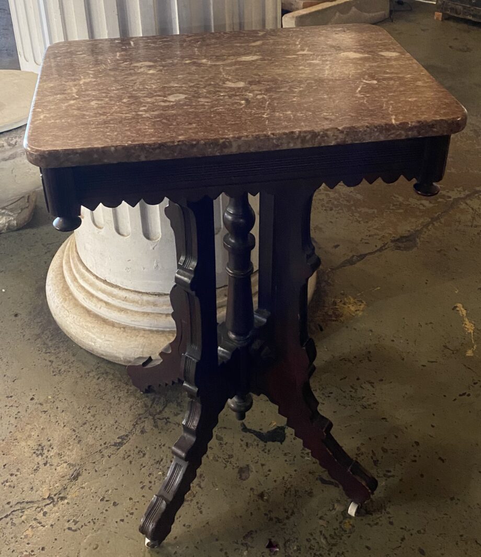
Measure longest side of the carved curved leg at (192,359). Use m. 0.64 meters
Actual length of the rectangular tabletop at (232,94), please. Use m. 0.66 meters
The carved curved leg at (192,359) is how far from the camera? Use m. 1.68 meters
